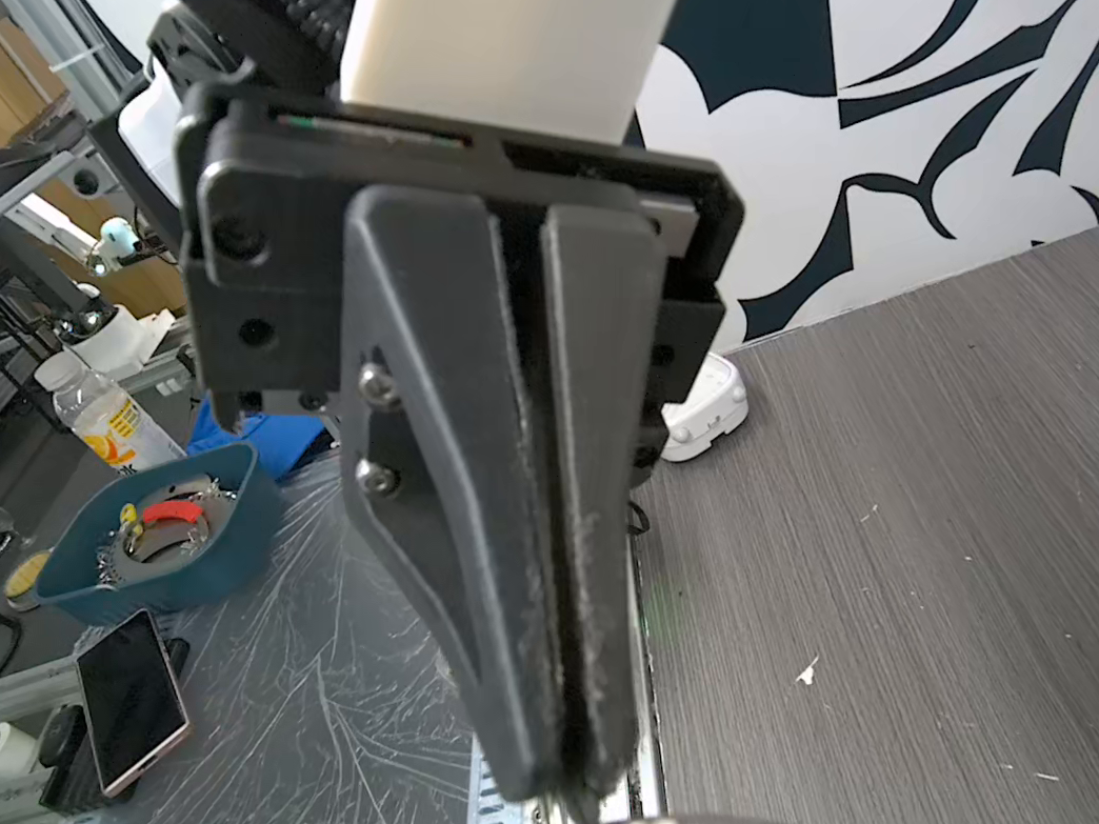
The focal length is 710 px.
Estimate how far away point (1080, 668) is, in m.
0.390
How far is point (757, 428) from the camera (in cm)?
59.6
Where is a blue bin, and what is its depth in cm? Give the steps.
Pixel: (227, 565)
Endpoints: (37, 582), (282, 502)
Size in the image = √((282 - 37)² + (582 - 502)²) = 258 px
Actual size ≈ 25.8 cm
Depth = focal length · actual size / size in the image = 710 · 25.8 / 258 = 71.0 cm
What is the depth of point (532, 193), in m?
0.111
